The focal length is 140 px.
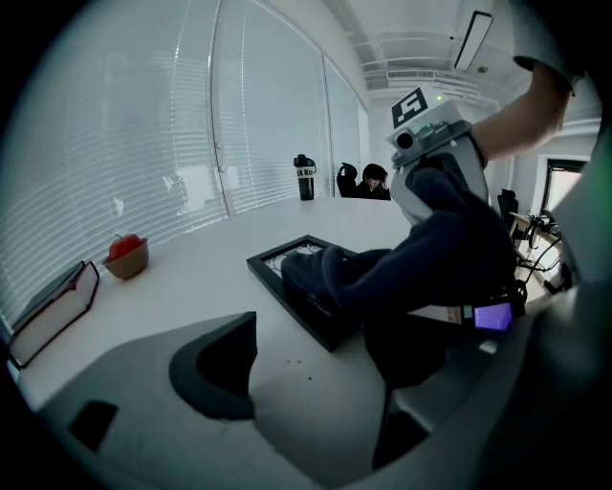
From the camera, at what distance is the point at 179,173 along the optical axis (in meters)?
0.386

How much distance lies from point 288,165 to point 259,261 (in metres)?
0.798

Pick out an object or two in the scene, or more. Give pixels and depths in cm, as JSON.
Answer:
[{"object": "black bottle", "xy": [305, 178], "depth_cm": 65.8}]

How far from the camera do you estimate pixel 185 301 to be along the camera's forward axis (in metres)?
0.140

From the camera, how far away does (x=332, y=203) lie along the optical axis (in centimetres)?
59.0

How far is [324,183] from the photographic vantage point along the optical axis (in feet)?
3.856

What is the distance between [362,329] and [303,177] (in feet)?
2.219

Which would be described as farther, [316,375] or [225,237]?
[225,237]

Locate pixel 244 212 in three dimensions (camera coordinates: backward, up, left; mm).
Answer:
(-605, 134, 282)

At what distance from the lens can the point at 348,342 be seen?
0.095m

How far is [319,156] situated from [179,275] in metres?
1.188

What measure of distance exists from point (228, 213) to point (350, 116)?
189.7cm

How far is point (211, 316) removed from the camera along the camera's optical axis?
12.5 cm

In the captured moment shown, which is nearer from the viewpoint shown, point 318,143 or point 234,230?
point 234,230

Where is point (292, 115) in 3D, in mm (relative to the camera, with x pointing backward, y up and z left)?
(-747, 821, 100)

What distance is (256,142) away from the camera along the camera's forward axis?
2.006 feet

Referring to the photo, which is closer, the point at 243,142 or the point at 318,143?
the point at 243,142

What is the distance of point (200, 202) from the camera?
1.555ft
